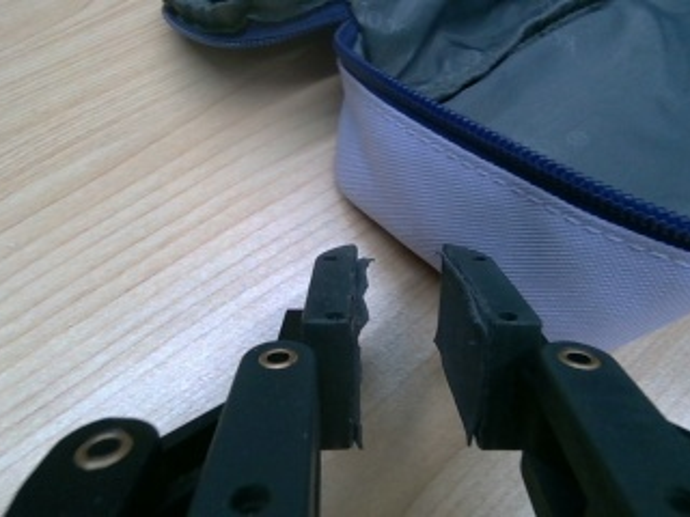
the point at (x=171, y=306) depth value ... 5 inches.
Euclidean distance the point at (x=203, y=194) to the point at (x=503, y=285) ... 4 inches.
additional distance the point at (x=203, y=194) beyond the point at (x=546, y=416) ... 3 inches.
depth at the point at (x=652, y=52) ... 6 inches.
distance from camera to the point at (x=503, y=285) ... 3 inches.
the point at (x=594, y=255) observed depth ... 3 inches.
